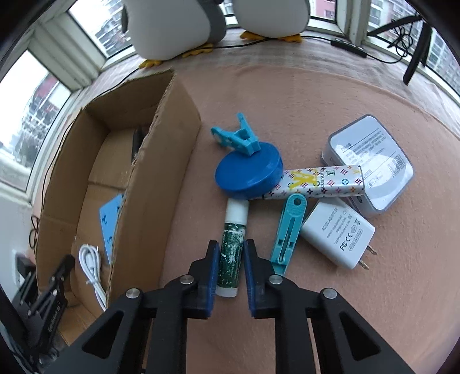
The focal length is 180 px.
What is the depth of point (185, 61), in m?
0.22
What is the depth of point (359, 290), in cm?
9.8
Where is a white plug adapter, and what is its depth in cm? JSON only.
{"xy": [334, 229], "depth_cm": 9.6}
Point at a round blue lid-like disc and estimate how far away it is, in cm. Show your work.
Location: (245, 177)
Endpoints: (217, 183), (282, 162)
Apparent size = √((282 - 217)² + (183 - 162)²) = 68 px
Real size ≈ 4.7 cm
Distance from the camera = focal length × real size / apparent size = 180 × 4.7 / 68 = 12.4 cm
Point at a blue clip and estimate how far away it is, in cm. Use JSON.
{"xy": [294, 208], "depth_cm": 10.2}
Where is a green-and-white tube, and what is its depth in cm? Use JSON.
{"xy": [233, 234], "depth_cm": 11.6}
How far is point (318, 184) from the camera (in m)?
0.10
